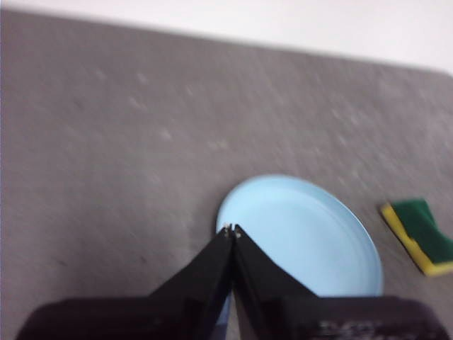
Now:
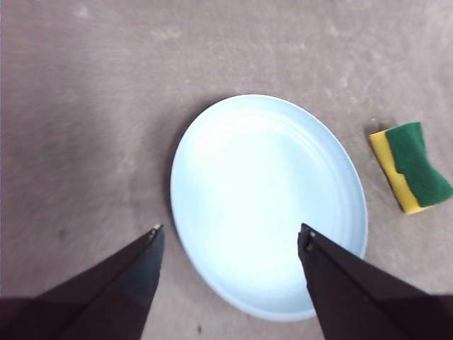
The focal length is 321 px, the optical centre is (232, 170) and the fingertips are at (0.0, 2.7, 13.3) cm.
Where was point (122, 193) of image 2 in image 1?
[184, 239]
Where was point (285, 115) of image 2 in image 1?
[304, 191]
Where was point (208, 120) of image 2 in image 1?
[242, 191]
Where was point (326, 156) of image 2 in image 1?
[343, 225]
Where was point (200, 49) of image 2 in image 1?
[240, 153]
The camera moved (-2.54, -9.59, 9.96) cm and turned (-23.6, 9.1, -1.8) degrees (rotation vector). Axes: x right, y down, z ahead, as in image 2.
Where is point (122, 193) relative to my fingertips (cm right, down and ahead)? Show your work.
In image 1: (184, 239)
Lens distortion: small
With the camera's turn undone = (184, 239) rotated by (23.6, -9.1, 1.8) degrees = (129, 102)
Shift in y = 102 - 193 = -91 px
Pixels from centre = 102 - 170 = -68 px
Depth = (focal length * move down - pixels from centre * move ahead) / shift = (321 * (-9.59) - (-68) * 9.96) / (-91) = (-3078.39 - (-677.28)) / (-91) = -2401.11 / (-91) = 26.4 cm
Right of the camera = (x - centre x) * depth / focal length = (122 - 232) * 26.4 / 321 = -9.0 cm
Down from the camera = (y - centre y) * depth / focal length = (193 - 170) * 26.4 / 321 = 1.9 cm
From the fingertips = (right, down, depth) - fingertips = (-9.0, 1.9, 26.4) - (0.0, 2.7, 13.3) = (-9.0, -0.8, 13.1) cm
Between the fingers? no
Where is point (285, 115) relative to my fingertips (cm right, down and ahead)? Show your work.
In image 1: (304, 191)
Lens distortion: small
With the camera's turn undone = (304, 191) rotated by (23.6, -9.1, 1.8) degrees = (255, 57)
Shift in y = 57 - 115 = -58 px
Pixels from centre = 57 - 170 = -113 px
Depth = (focal length * move down - pixels from centre * move ahead) / shift = (321 * (-9.59) - (-113) * 9.96) / (-58) = (-3078.39 - (-1125.48)) / (-58) = -1952.91 / (-58) = 33.7 cm
Right of the camera = (x - centre x) * depth / focal length = (285 - 232) * 33.7 / 321 = 5.6 cm
Down from the camera = (y - centre y) * depth / focal length = (115 - 170) * 33.7 / 321 = -5.8 cm
From the fingertips = (right, down, depth) - fingertips = (5.6, -5.8, 33.7) - (0.0, 2.7, 13.3) = (5.6, -8.5, 20.4) cm
Between the fingers? no
